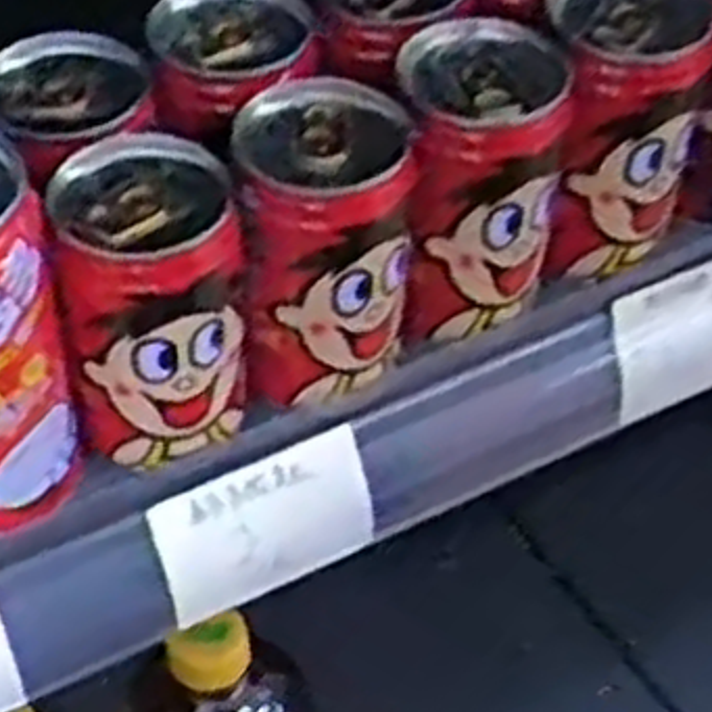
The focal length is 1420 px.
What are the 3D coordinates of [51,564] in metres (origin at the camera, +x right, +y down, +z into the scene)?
(-0.089, 0.061, 0.408)

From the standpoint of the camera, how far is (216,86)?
1.388 ft

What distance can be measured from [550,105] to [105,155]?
0.432ft

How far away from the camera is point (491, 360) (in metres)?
0.47

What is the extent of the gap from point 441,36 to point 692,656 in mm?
491

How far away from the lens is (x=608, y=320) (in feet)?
1.59

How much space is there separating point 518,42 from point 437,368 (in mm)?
101

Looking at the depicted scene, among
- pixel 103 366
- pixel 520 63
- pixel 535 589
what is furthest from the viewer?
pixel 535 589

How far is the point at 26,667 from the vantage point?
41.1 cm

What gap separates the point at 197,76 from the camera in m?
0.42

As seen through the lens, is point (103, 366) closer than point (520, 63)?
Yes

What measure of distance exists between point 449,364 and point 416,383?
0.01 metres

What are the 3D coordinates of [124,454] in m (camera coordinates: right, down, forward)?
(-0.069, 0.029, 0.418)

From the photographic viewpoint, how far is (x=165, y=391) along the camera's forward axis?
1.291 feet

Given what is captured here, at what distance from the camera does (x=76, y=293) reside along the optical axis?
1.227 ft

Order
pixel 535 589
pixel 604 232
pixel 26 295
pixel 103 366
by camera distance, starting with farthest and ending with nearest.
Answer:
pixel 535 589 > pixel 604 232 > pixel 103 366 > pixel 26 295

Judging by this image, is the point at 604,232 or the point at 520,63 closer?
the point at 520,63

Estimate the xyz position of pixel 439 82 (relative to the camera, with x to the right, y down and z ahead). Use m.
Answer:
(0.023, -0.078, 0.421)

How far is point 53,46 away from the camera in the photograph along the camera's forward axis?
1.362 ft

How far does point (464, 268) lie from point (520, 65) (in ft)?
0.20

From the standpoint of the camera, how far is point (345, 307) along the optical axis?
0.41 meters

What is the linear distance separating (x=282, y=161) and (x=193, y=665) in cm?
21.0
